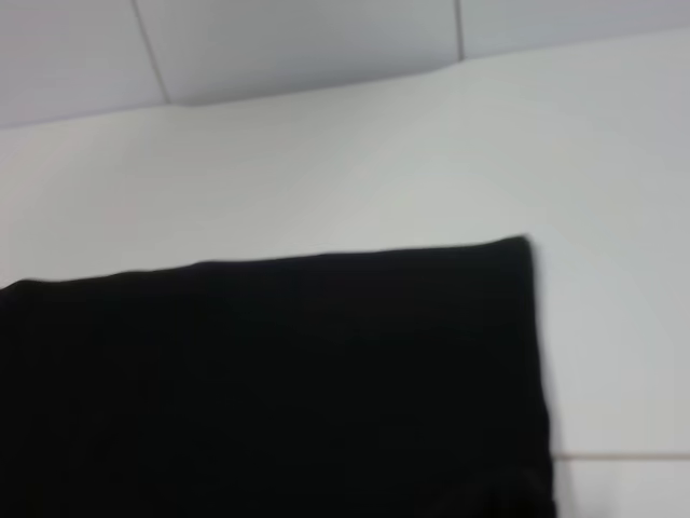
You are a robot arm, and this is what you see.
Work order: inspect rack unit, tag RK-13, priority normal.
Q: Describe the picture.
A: A blurry view of a plain black, cloth-like item on a white surface with thin seam lines.
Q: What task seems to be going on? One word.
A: Unclear
Q: Is the distance from the camera to point column 223, row 68 greater than the distance to point column 485, row 416? Reply YES or NO.
A: YES.
Q: From where this photo was taken, how far away is point column 41, row 471 in mm? Just the number.
A: 369
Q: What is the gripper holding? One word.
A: Nothing
Q: What depth would a depth sensor at the camera report for the spot at pixel column 281, row 378 in mm? Just the number.
A: 392
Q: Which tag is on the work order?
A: RK-13
